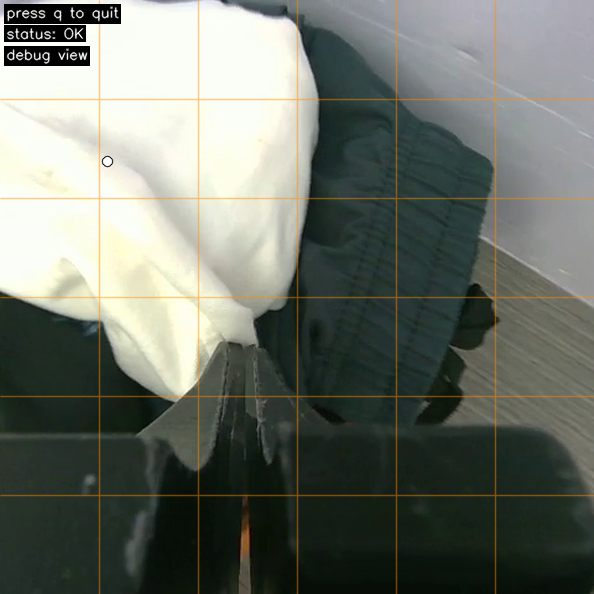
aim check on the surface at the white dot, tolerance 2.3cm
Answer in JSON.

{"answer": false}

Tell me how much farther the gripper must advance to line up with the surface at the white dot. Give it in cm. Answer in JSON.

{"answer_cm": 4.9}

